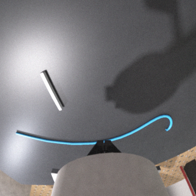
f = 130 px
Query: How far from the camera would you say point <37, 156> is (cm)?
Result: 25.1 centimetres
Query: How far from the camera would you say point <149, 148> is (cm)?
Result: 25.9 centimetres
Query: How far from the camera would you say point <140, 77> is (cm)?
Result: 16.8 centimetres
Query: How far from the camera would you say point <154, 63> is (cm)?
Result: 15.8 centimetres
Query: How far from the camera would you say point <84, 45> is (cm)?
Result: 14.2 centimetres
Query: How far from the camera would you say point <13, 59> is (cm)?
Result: 14.0 centimetres
